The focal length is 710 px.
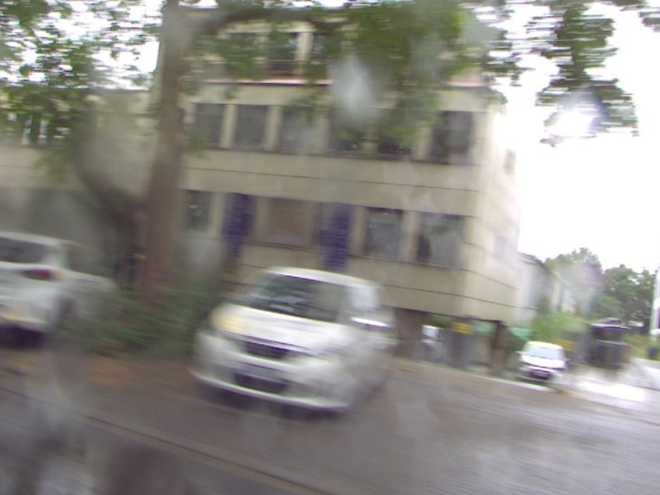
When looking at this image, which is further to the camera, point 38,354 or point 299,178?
point 299,178

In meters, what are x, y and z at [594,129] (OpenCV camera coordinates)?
(4.99, -2.16, 13.79)

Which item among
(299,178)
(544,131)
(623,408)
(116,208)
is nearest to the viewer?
(623,408)

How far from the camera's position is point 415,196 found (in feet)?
67.2

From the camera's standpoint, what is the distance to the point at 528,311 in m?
34.7

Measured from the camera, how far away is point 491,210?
71.0 feet

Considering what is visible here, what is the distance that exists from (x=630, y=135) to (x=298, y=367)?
29.6ft

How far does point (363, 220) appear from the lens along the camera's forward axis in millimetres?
20997

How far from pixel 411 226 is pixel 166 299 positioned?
1199 centimetres

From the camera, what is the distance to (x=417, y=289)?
795 inches

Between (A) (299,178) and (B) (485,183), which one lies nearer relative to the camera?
(B) (485,183)

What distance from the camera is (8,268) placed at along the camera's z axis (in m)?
8.54

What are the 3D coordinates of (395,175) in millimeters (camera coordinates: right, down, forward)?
(1881, -2015, 20745)

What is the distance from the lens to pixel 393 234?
2415 cm

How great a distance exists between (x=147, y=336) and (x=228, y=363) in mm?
1794

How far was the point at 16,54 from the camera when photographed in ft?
54.4

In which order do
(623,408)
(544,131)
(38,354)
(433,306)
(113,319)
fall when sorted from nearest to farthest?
(38,354), (113,319), (623,408), (544,131), (433,306)

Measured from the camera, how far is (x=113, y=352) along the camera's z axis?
802cm

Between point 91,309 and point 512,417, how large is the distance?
5619 millimetres

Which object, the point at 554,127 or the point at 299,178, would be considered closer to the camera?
the point at 554,127

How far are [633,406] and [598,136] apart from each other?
192 inches

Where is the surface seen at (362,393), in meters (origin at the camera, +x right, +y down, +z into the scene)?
(0.42, 1.83, 9.22)

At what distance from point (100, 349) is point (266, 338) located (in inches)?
84.4
